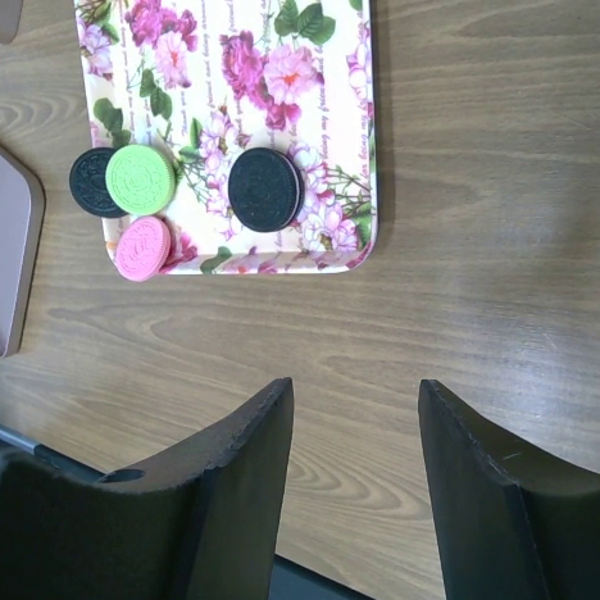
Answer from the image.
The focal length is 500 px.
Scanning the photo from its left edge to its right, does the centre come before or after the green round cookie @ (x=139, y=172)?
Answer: after
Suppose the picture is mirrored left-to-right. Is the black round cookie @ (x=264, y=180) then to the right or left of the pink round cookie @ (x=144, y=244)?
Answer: left
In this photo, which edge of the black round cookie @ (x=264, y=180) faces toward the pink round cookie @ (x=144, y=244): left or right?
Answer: left
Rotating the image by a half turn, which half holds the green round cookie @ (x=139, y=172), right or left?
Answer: right
